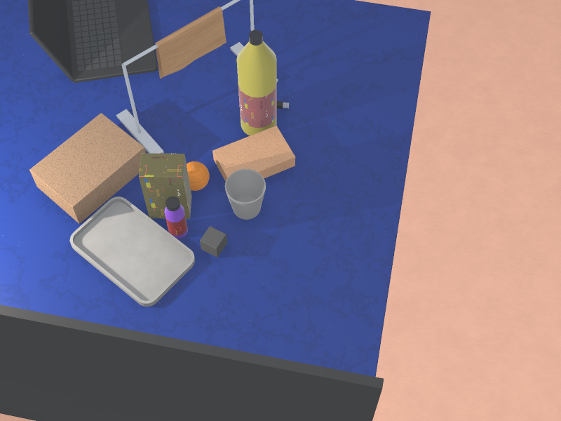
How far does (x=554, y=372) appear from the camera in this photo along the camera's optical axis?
2.434 m

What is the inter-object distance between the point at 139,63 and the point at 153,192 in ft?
1.532

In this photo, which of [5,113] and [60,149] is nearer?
[60,149]

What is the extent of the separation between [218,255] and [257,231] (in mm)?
106

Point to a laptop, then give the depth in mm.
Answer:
(94, 36), 2205 mm

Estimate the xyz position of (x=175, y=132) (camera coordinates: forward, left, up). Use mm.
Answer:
(2064, 254, 188)

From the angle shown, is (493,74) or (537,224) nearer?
(537,224)

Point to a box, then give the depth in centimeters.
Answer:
(164, 182), 180.8 centimeters

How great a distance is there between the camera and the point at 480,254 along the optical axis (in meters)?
2.630

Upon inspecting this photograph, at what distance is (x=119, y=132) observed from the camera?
197.3cm

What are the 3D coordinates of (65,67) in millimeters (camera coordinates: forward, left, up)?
(2101, 530, 352)

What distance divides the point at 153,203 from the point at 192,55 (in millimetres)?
359

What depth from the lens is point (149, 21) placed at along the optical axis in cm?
223.4

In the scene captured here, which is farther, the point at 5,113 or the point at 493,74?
the point at 493,74

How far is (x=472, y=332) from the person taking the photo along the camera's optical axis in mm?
2497

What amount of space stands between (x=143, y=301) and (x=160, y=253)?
12.5 centimetres

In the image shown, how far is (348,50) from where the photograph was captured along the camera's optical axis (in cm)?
220.1

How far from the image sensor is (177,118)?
6.848ft

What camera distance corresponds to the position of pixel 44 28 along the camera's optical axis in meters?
2.048
